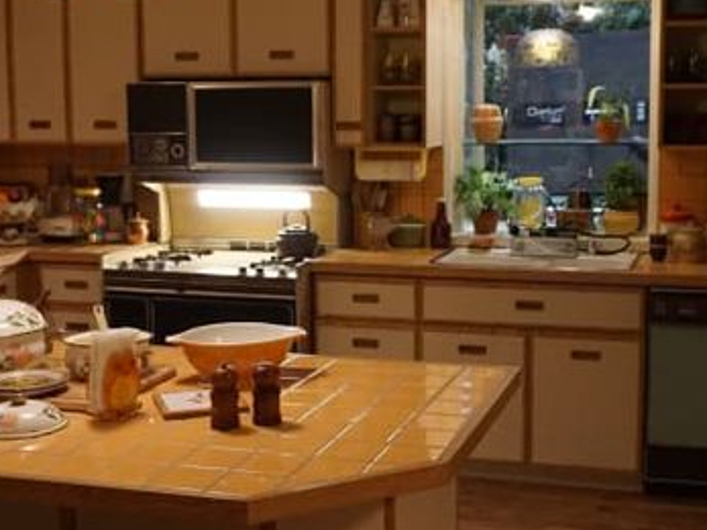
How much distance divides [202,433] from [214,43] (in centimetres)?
312

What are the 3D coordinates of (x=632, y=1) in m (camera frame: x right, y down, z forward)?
(1.24, -1.17, 5.10)

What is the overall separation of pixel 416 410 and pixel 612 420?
2249 millimetres

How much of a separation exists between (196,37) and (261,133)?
55 centimetres

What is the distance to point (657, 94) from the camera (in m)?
4.86

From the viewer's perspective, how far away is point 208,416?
2.41 metres

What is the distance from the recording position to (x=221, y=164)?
200 inches

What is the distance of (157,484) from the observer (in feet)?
6.55

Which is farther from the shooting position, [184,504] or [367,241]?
[367,241]

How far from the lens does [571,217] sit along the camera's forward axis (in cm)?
512

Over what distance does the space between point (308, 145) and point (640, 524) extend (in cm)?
204

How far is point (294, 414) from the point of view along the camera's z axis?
2.41 meters

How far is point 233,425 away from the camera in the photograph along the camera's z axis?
7.62 feet

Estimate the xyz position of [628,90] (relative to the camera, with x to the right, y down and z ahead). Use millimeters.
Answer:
(1234, -782, 5163)

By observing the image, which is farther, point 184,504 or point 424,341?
point 424,341

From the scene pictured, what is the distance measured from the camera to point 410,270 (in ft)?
15.4

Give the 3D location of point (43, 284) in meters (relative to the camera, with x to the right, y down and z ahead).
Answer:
(-1.38, 0.09, 5.28)

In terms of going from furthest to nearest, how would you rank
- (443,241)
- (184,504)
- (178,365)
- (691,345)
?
(443,241) > (691,345) > (178,365) > (184,504)

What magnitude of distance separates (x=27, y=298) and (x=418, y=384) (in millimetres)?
3116

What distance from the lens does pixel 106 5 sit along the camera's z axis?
5.28 m

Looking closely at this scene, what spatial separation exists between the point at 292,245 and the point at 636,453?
1661 mm

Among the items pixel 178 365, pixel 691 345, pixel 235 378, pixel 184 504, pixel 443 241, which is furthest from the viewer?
pixel 443 241

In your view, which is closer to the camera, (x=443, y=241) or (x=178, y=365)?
(x=178, y=365)
